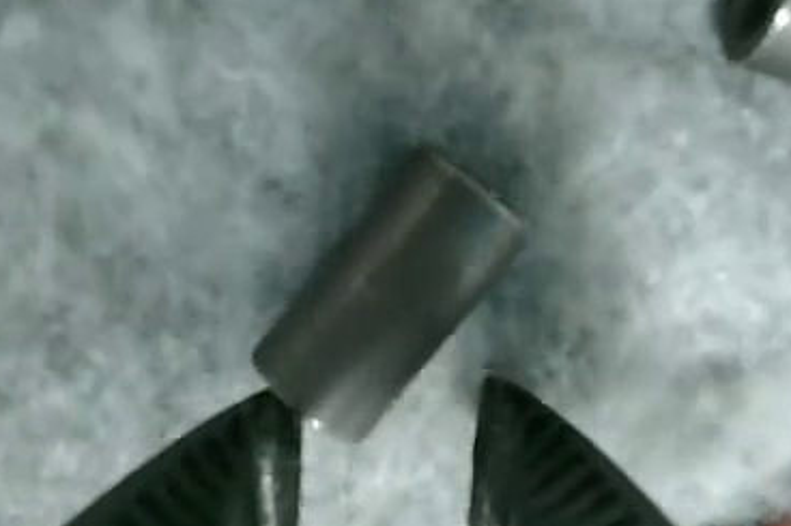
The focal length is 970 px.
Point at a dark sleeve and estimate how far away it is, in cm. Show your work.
Pixel: (394, 293)
Endpoints: (297, 409), (479, 184)
Apparent size = √((479 - 297)² + (409 - 184)²) = 289 px
Actual size ≈ 3.5 cm
Distance from the camera = focal length × actual size / apparent size = 970 × 3.5 / 289 = 11.7 cm
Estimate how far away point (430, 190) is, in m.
0.114
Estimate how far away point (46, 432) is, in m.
0.124
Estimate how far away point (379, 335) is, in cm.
11.5
